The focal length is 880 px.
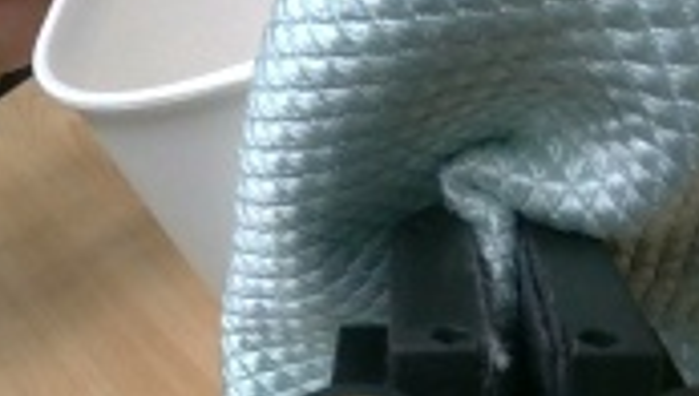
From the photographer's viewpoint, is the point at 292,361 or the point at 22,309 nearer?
the point at 292,361

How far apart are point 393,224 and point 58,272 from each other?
0.987 ft

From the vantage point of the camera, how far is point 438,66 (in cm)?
8.8

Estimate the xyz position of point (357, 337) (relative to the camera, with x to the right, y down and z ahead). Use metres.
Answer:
(0.001, 0.015, 0.094)

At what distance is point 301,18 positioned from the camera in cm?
8.9

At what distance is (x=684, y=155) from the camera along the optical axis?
8.8cm

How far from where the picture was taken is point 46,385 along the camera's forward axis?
0.318m

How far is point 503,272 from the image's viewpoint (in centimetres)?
9.5

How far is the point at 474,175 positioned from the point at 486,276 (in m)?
0.011

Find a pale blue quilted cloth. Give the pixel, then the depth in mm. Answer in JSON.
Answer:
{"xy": [555, 62], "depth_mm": 89}

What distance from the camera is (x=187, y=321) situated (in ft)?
1.032

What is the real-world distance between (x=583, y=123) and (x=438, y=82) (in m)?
0.017

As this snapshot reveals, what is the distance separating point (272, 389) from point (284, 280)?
0.65 inches

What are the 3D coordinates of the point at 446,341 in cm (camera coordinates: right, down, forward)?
(0.9, 1.3, 7.8)

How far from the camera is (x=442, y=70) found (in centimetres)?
8.8

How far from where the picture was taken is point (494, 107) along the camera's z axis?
93 millimetres

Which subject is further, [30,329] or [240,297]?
[30,329]
